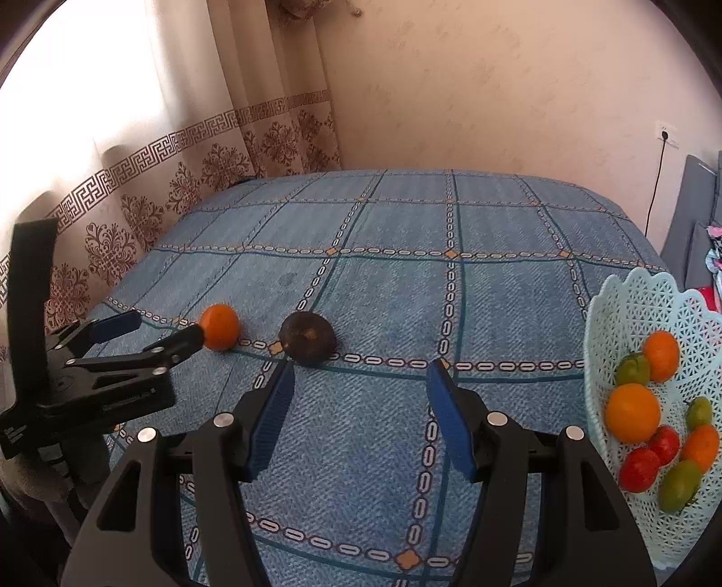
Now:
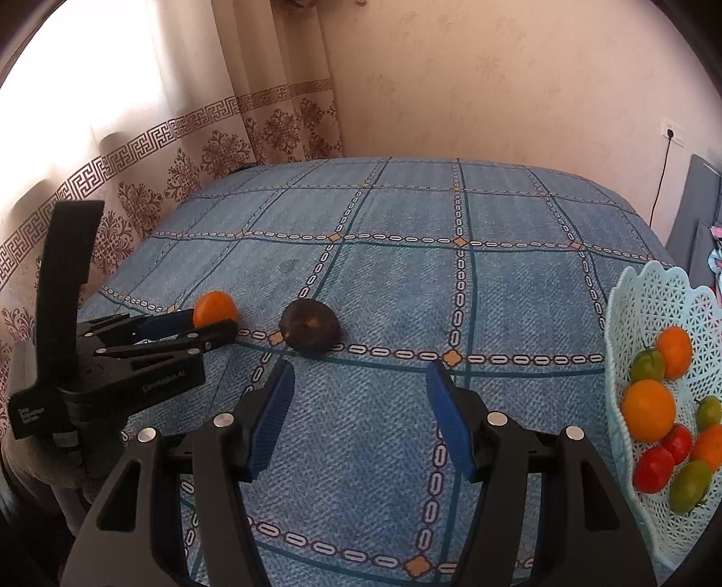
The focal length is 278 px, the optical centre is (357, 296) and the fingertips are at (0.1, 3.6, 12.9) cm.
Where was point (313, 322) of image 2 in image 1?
[311, 333]
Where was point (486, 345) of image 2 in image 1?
[473, 353]
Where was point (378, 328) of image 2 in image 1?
[372, 338]
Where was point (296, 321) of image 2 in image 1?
[295, 332]
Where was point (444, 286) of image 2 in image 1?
[435, 298]
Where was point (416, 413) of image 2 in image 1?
[406, 417]
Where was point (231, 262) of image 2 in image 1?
[233, 275]
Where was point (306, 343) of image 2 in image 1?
[304, 353]
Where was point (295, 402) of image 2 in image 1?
[294, 407]
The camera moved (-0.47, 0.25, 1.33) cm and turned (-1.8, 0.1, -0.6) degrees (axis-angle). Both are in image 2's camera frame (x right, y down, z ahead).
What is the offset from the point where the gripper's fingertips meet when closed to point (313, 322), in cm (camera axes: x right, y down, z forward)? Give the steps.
In image 1: (311, 333)
Lens distortion: small
Corrected for the turn = (311, 333) rotated by (1.8, -0.1, 0.6) degrees = (310, 324)
Parallax in x = 310 - 313 = -3 px, too small to triangulate
Depth ~ 17.9 cm
Right of the camera = (x - centre x) * depth / focal length = (313 - 357) * 17.9 / 278 = -2.8 cm
Down from the camera = (y - centre y) * depth / focal length = (322 - 296) * 17.9 / 278 = 1.7 cm
Offset = (right, down, depth) - fingertips = (-2.8, 1.7, 17.9) - (0.1, 3.6, 12.9) = (-2.9, -1.9, 5.0) cm
Would the fingertips close on that exact spot? no
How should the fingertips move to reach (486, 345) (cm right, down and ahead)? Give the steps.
In image 1: (473, 353)
Lens distortion: too large to triangulate
Depth ~ 17.0 cm
Right of the camera ~ 8.6 cm
Down from the camera ~ 3.3 cm
Offset = (right, down, depth) - fingertips = (8.6, 3.3, 17.0) - (0.1, 3.6, 12.9) = (8.5, -0.3, 4.1) cm
Would the fingertips close on that exact spot? no
